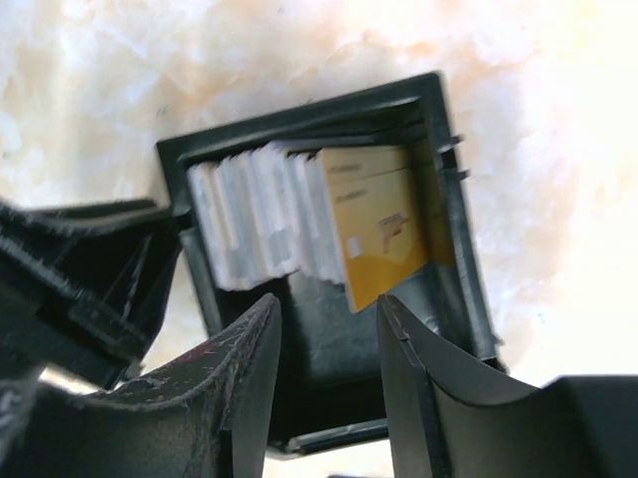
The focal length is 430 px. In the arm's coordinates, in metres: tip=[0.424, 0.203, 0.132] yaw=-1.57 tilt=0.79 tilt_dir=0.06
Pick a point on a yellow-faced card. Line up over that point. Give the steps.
Yellow-faced card: pixel (377, 235)
Going straight down, the gripper lands at: (335, 284)
Gap right in the picture ≈ 0.018 m
Gap up in the picture ≈ 0.019 m
Picture right, in the arm's axes = (cos(yaw), sin(yaw)) = (cos(-1.57), sin(-1.57)) = (0.001, -1.000)
Picture up, in the arm's axes = (-sin(yaw), cos(yaw)) = (1.000, 0.001)
Move = gap right * picture right + gap up * picture up = 0.018 * (0.001, -1.000) + 0.019 * (1.000, 0.001) = (0.019, -0.018) m
Target = tip + move = (0.424, 0.203) + (0.019, -0.018) = (0.443, 0.185) m
Length of the move = sqrt(0.019^2 + (-0.018)^2) = 0.026 m
Lined up before the move (within 0.02 m)? 0.026 >= 0.02, so no
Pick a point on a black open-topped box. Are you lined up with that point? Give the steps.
Black open-topped box: pixel (318, 115)
Going straight down, the gripper lands at: (335, 284)
Gap right in the picture ≈ -0.008 m
Gap up in the picture ≈ 0.068 m
Picture right, in the arm's axes = (cos(yaw), sin(yaw)) = (cos(-1.57), sin(-1.57)) = (0.001, -1.000)
Picture up, in the arm's axes = (-sin(yaw), cos(yaw)) = (1.000, 0.001)
Move = gap right * picture right + gap up * picture up = -0.008 * (0.001, -1.000) + 0.068 * (1.000, 0.001) = (0.068, 0.008) m
Target = tip + move = (0.424, 0.203) + (0.068, 0.008) = (0.492, 0.211) m
Length of the move = sqrt(0.068^2 + 0.008^2) = 0.068 m
Lined up (within 0.02 m)? 0.068 >= 0.02, so no
